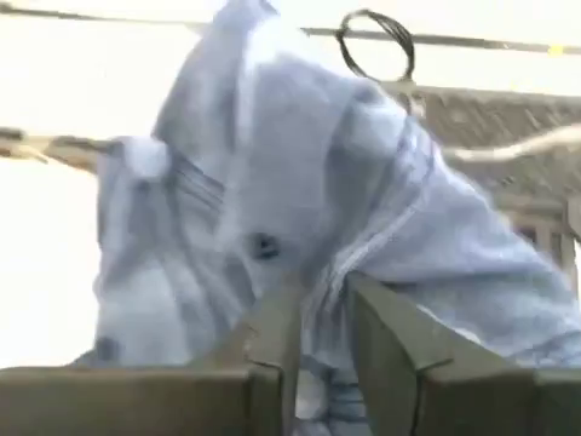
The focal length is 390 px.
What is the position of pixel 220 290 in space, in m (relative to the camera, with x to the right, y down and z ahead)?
(-0.023, 0.023, 0.127)

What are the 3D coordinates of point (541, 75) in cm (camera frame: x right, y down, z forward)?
(17.1, -9.7, 26.9)

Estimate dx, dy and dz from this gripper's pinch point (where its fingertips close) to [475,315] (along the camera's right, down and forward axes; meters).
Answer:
(0.043, 0.008, 0.001)

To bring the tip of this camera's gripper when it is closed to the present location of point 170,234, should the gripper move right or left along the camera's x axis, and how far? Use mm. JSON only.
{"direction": "left", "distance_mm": 50}

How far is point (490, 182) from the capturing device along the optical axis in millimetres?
229

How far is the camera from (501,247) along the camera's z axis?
11.3 cm

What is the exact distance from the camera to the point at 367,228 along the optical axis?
111 millimetres

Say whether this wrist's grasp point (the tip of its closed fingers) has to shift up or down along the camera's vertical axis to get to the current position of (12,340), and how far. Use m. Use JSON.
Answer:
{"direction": "down", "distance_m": 0.057}

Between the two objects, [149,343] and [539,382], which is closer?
[539,382]

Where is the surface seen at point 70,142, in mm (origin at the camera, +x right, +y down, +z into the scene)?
(-166, -57, 291)

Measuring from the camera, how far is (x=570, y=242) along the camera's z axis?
21.3 cm

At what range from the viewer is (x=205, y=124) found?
132 millimetres

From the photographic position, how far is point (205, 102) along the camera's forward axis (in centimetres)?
13.2

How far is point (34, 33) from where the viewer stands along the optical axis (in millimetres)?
359

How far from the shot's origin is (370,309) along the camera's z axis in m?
0.081

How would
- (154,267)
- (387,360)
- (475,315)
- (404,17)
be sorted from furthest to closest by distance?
(404,17) → (154,267) → (475,315) → (387,360)

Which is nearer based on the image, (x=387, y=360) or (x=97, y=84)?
(x=387, y=360)

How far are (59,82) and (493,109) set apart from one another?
33.6 centimetres

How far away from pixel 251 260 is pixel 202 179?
34 mm

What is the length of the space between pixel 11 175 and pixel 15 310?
10.9 centimetres

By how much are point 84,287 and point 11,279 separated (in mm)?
55

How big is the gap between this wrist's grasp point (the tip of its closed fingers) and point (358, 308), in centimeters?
2.1

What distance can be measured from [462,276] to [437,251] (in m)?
0.010

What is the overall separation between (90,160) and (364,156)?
0.237m

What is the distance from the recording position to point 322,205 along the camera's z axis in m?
0.116

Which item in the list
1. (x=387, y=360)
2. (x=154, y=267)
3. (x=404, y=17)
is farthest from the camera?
(x=404, y=17)

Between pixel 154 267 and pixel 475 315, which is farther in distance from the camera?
pixel 154 267
